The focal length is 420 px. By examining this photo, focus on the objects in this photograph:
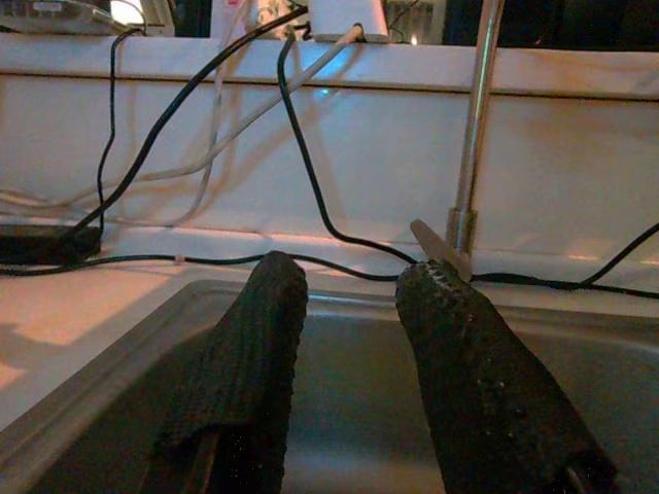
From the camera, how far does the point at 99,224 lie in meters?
0.469

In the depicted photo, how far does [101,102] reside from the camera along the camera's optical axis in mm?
448

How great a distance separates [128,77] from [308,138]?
0.656 ft

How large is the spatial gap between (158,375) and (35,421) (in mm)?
80

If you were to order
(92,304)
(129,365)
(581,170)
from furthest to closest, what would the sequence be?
(581,170)
(92,304)
(129,365)

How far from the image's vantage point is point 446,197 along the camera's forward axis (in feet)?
1.420

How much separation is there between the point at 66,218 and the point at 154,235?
105 millimetres

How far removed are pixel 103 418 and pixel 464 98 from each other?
400 mm

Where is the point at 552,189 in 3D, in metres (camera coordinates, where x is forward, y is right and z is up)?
(0.424, 0.232, 0.054)

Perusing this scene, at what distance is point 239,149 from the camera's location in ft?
1.448

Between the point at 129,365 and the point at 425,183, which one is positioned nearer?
the point at 129,365

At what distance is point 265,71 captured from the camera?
0.405m

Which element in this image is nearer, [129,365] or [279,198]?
[129,365]

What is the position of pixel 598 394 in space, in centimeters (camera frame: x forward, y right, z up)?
(35.7, 23.7, -13.4)

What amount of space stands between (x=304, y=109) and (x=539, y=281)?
30.7 cm

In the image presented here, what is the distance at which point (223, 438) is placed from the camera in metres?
0.056

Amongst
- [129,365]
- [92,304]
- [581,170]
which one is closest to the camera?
[129,365]

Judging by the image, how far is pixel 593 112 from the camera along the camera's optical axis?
15.71 inches

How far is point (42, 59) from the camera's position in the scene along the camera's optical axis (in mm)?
431

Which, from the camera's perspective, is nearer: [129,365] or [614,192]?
[129,365]

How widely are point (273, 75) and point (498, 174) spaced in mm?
249

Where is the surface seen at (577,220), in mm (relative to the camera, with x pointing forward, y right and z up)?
(430, 262, 22)

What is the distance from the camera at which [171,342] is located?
31.6 centimetres
